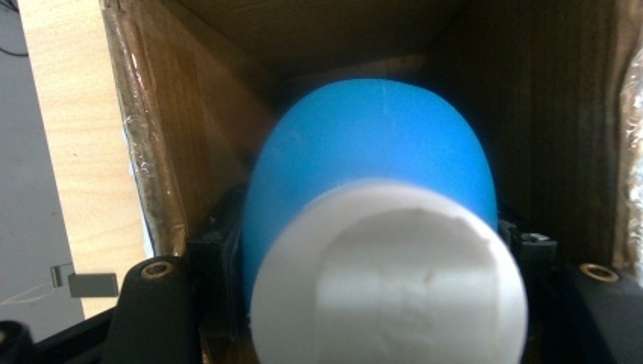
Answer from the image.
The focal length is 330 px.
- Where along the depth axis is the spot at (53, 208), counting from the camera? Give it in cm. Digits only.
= 99
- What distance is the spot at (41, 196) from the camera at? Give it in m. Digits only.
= 0.99
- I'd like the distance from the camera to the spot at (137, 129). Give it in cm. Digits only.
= 6
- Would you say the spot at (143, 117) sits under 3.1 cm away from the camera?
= No
